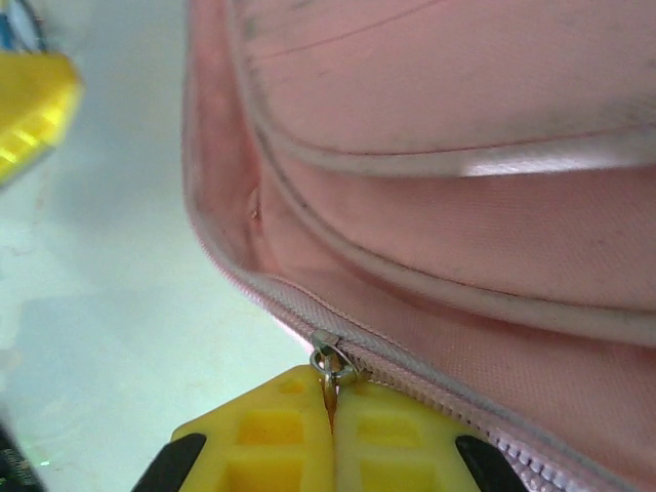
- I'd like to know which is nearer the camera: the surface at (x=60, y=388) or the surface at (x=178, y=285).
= surface at (x=178, y=285)
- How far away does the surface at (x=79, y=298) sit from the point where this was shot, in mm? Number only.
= 280
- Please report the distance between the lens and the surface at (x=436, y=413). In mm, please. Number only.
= 71
